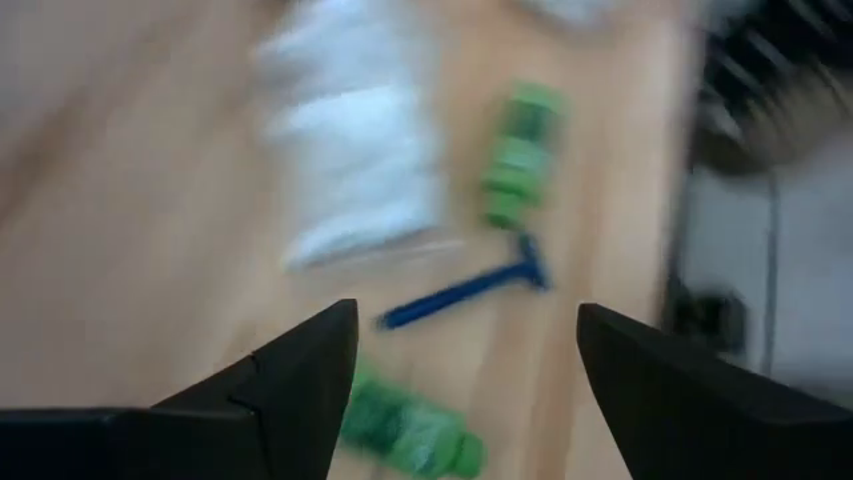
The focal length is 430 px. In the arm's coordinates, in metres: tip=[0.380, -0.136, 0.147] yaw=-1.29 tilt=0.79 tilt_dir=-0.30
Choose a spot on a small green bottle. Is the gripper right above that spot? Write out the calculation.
Small green bottle: pixel (395, 427)
Spot straight below the gripper: (327, 346)
Gap right in the picture ≈ 0.028 m
Gap up in the picture ≈ -0.037 m
Picture right, in the arm's axes = (cos(yaw), sin(yaw)) = (cos(-1.29), sin(-1.29)) = (0.277, -0.961)
Picture up, in the arm's axes = (-sin(yaw), cos(yaw)) = (0.961, 0.277)
Move = gap right × picture right + gap up × picture up = 0.028 × (0.277, -0.961) + (-0.037) × (0.961, 0.277) = (-0.028, -0.037) m
Goal = tip + move = (0.380, -0.136) + (-0.028, -0.037) = (0.352, -0.173) m
Distance to move = √((-0.028)² + (-0.037)²) = 0.046 m
Lined up (within 0.02 m)? 0.046 ≥ 0.02, so no
